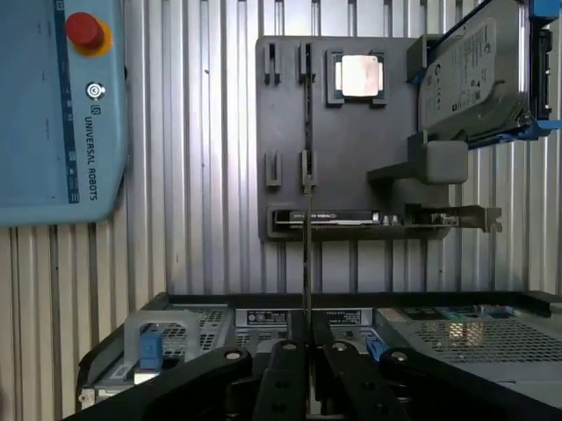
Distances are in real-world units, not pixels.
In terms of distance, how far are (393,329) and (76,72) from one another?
37.4 cm

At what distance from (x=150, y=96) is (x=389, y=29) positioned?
270 millimetres

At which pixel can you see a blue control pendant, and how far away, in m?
[53,105], 0.325 m

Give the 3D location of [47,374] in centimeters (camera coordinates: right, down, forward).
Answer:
(-24.5, 17.0, 36.1)

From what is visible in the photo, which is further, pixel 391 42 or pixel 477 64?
pixel 391 42

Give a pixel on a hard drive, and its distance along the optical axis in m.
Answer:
(479, 74), 0.268 m

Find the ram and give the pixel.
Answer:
(306, 264)

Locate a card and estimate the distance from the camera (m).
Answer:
[334, 218], 0.295 m

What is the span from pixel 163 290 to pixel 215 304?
57 millimetres

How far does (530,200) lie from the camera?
1.275 ft

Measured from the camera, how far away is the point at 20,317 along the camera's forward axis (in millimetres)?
359

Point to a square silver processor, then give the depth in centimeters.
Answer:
(360, 76), 35.2 centimeters

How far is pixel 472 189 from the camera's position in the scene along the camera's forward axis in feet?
1.260

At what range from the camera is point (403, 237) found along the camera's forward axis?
379mm

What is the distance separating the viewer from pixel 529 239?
38.9 centimetres

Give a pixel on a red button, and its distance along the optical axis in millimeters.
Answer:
[84, 30], 301 millimeters

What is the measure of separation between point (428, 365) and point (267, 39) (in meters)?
0.354

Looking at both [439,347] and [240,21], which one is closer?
[439,347]

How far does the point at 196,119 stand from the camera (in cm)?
36.3

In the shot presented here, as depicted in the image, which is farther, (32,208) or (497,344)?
(32,208)

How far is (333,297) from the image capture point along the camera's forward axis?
362 mm

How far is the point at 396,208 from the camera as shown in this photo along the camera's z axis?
0.371 meters

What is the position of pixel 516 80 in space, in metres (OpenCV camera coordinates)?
(0.160, -0.091, 0.231)
